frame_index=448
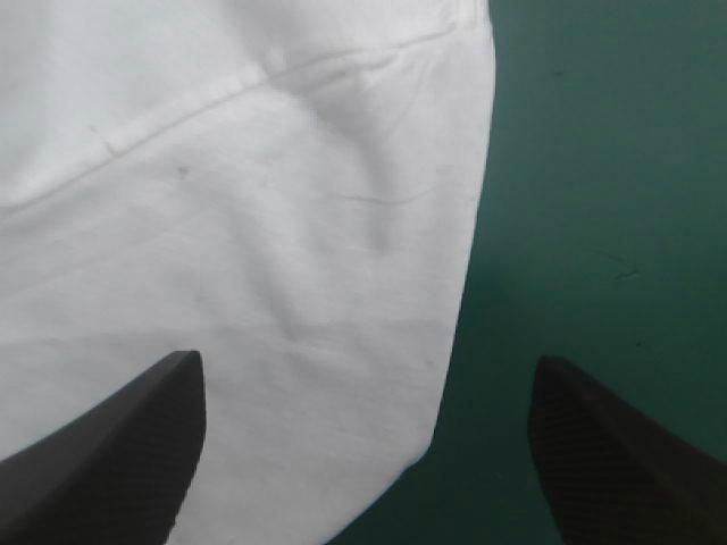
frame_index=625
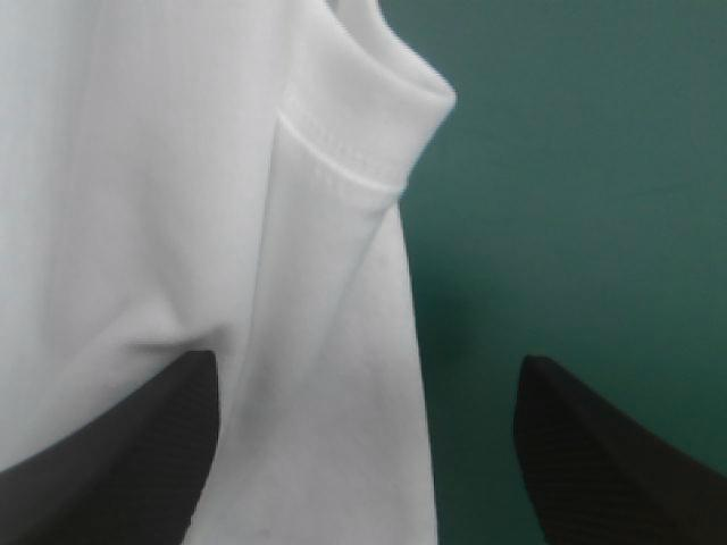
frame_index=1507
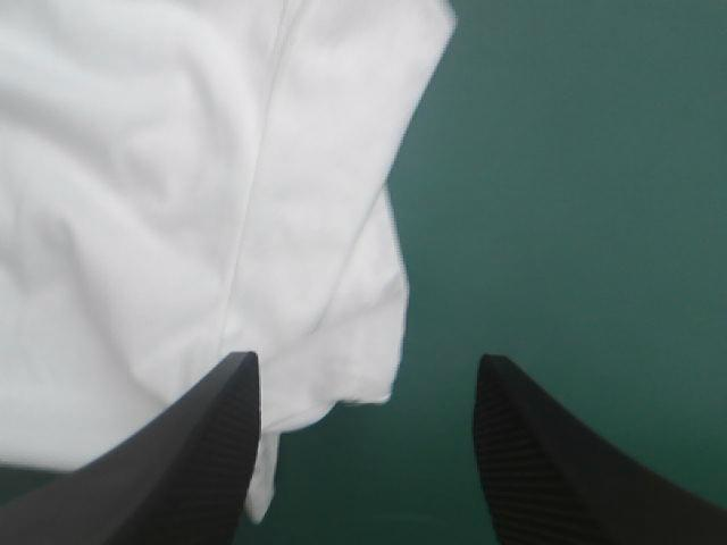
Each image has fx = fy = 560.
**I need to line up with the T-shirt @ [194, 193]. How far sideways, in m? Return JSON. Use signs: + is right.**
{"right_m": -0.079}

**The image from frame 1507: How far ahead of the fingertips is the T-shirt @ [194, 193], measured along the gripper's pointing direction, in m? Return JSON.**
{"value_m": 0.146}

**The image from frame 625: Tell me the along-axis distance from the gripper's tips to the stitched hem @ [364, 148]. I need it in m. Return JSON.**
{"value_m": 0.028}

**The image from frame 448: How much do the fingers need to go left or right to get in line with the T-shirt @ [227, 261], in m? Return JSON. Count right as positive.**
{"right_m": -0.042}

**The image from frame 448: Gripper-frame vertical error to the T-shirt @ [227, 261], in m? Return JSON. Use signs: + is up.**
{"up_m": 0.009}

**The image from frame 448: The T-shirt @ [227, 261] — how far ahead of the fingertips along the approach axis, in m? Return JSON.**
{"value_m": 0.054}

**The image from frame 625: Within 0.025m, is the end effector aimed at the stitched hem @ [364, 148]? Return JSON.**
{"value": false}

